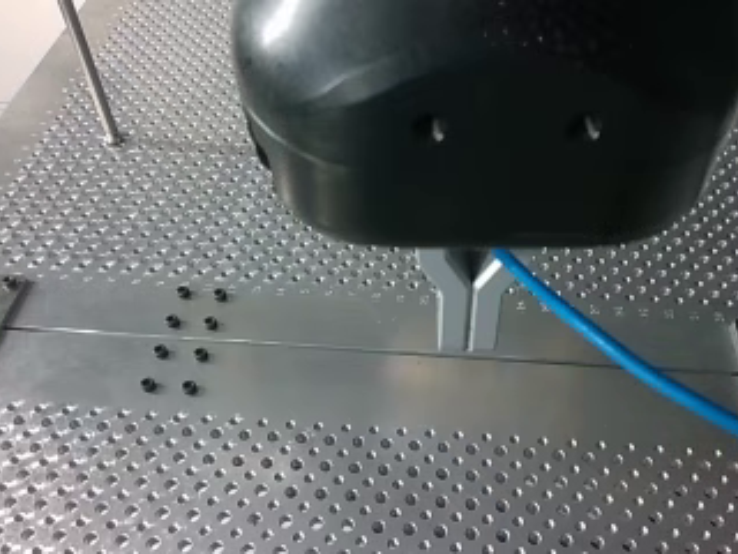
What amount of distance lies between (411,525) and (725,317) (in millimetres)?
309

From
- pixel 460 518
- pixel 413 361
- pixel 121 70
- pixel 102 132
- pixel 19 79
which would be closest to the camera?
pixel 460 518

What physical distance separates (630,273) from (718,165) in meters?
0.188

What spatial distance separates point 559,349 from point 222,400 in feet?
0.846

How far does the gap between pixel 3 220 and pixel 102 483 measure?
29.7 cm

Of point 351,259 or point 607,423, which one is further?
point 351,259

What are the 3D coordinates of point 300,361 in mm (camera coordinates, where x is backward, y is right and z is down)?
(-538, -52, 64)

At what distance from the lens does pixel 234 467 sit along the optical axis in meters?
0.480

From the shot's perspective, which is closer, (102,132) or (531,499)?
(531,499)

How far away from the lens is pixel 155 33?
0.867m

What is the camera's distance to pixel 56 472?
48.4 cm

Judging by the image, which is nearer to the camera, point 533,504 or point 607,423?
point 533,504

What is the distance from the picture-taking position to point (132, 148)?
0.718m

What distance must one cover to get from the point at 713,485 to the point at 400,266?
0.962ft

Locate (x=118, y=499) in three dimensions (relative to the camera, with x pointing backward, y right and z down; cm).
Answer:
(-47.0, -16.4, 14.7)

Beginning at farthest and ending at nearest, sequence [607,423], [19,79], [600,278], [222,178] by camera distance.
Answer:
[19,79] > [222,178] > [600,278] > [607,423]

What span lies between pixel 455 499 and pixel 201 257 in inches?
11.94

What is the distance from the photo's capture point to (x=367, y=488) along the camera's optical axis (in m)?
0.467

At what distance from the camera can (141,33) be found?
2.845 ft

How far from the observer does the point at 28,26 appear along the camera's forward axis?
173.9cm

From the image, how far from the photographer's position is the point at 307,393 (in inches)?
20.40

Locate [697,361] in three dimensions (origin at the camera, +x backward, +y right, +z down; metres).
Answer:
(-0.525, 0.253, 0.065)

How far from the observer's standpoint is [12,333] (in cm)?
56.4
